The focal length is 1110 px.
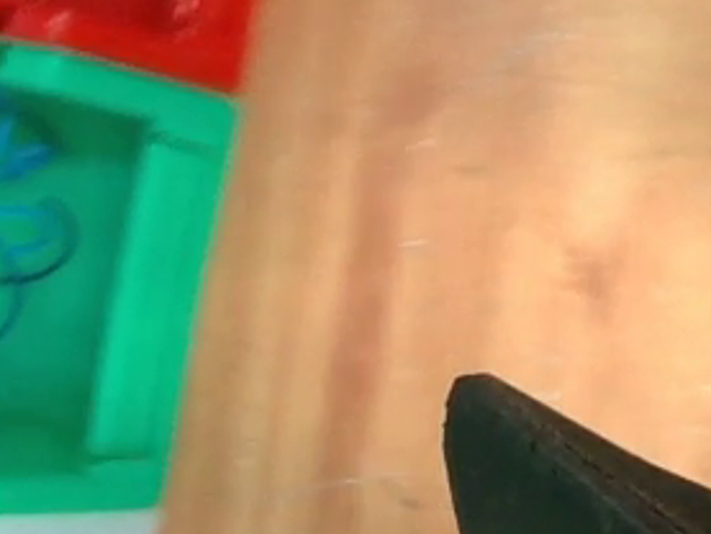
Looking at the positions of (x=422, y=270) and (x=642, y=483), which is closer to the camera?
(x=642, y=483)

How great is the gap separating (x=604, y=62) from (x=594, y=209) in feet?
0.139

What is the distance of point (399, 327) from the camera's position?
0.345 metres

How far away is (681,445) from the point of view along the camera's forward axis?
1.127 feet

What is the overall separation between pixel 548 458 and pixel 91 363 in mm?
248

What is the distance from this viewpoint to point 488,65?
341 millimetres

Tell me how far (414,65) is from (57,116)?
11.0 centimetres

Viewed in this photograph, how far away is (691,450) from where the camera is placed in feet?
1.127

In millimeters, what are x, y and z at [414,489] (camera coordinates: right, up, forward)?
(16, -67, 347)

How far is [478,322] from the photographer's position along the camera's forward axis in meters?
0.344

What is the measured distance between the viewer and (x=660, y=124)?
1.114 feet

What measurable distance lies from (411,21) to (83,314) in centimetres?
13.5

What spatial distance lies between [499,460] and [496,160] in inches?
8.60

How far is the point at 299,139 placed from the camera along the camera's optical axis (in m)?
0.343

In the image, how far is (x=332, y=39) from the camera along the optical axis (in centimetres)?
34.2

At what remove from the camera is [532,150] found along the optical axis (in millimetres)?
341

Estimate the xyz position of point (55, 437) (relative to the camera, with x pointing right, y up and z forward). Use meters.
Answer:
(-0.090, -0.051, 0.322)

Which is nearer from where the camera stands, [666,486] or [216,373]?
[666,486]

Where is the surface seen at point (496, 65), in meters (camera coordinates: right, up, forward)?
(0.040, 0.060, 0.341)

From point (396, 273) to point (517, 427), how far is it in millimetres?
218
